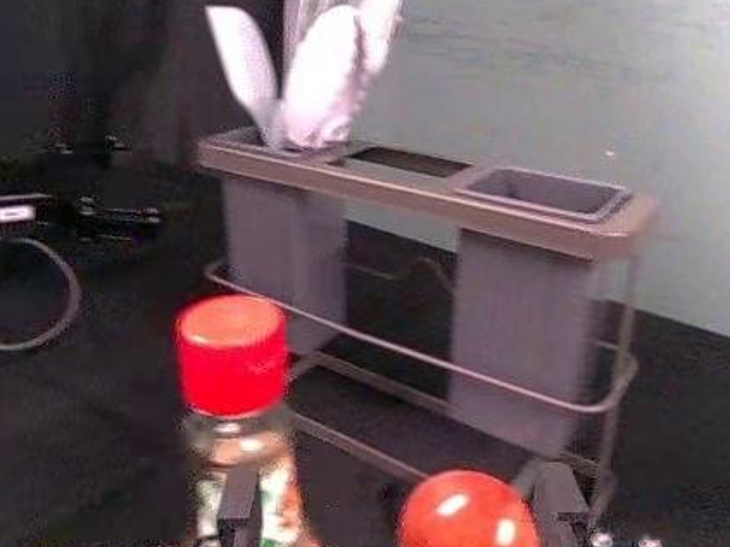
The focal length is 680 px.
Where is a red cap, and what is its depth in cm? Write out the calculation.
Position in the image: (232, 339)
Edge pixels: (228, 295), (236, 414)
Size in pixels = sqrt((236 - 228)**2 + (414 - 295)**2) = 119 px
True size ~ 3.6 cm
Depth = focal length * true size / size in pixels = 680 * 3.6 / 119 = 20.6 cm
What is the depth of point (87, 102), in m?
0.904
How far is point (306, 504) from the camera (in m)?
0.350
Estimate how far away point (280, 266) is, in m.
0.380
